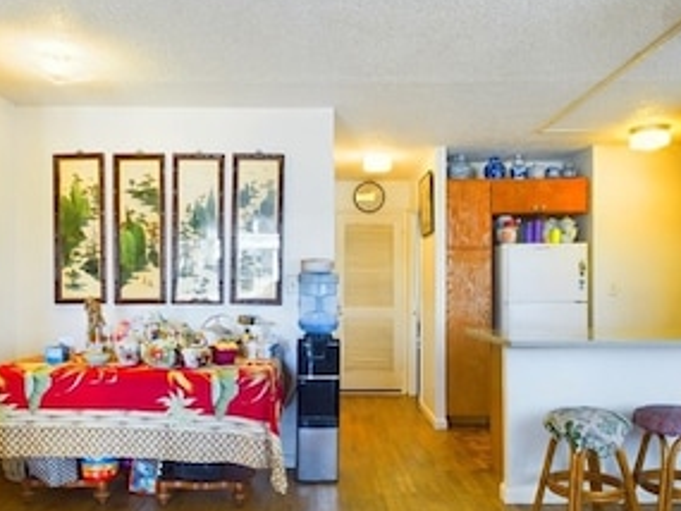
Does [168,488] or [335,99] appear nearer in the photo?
[168,488]

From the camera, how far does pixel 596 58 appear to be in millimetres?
3667

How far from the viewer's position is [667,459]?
10.5ft

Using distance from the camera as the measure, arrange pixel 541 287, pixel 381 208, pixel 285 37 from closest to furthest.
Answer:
pixel 285 37, pixel 541 287, pixel 381 208

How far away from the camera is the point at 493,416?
13.7ft

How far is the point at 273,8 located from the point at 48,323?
110 inches

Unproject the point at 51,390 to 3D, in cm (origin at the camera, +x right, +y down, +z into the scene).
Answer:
(-158, 74, 345)

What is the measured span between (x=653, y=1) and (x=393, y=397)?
17.7 feet

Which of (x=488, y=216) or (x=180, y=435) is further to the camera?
(x=488, y=216)

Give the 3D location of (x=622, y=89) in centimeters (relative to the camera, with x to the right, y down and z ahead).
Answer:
(176, -102, 425)

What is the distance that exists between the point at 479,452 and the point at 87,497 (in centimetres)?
290

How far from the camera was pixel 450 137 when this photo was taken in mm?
5603

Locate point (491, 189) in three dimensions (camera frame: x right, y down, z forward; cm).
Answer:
(138, -58, 615)

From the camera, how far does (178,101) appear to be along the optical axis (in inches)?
174

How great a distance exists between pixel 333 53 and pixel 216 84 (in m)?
0.89

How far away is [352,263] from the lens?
306 inches

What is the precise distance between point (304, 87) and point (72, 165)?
5.71 ft

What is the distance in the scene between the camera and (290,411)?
179 inches

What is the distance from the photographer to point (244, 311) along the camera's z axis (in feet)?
14.9

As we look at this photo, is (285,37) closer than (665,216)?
Yes

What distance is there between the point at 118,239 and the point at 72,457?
5.28ft

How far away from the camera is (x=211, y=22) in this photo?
3151 millimetres

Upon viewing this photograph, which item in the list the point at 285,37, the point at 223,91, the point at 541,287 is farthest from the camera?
the point at 541,287
